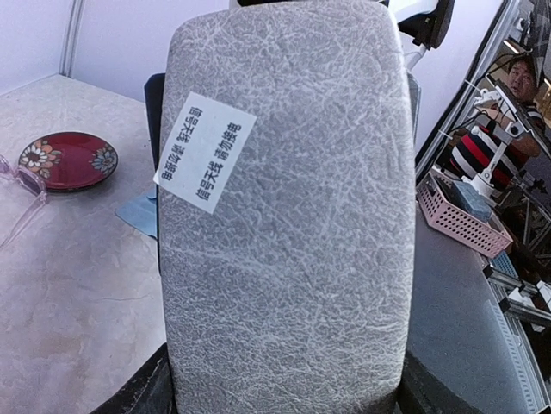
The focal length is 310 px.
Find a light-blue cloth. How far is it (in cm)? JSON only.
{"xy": [139, 211], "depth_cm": 38.2}
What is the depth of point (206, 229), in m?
0.073
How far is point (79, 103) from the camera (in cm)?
54.2
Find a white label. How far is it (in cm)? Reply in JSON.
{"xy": [209, 134], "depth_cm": 7.3}
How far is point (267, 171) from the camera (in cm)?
7.0
